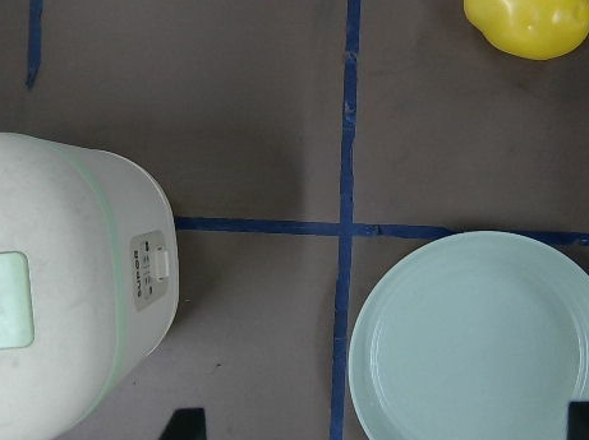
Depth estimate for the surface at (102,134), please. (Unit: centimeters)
The depth of the surface at (102,134) is 47.1 centimeters.

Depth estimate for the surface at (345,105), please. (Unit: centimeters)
The depth of the surface at (345,105) is 45.2 centimeters.

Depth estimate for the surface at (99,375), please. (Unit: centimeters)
The depth of the surface at (99,375) is 31.6 centimeters.

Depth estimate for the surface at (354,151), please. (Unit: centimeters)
The depth of the surface at (354,151) is 45.4 centimeters.

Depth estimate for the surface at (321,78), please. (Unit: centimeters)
The depth of the surface at (321,78) is 45.3 centimeters.

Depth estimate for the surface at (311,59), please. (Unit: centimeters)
The depth of the surface at (311,59) is 45.2 centimeters.

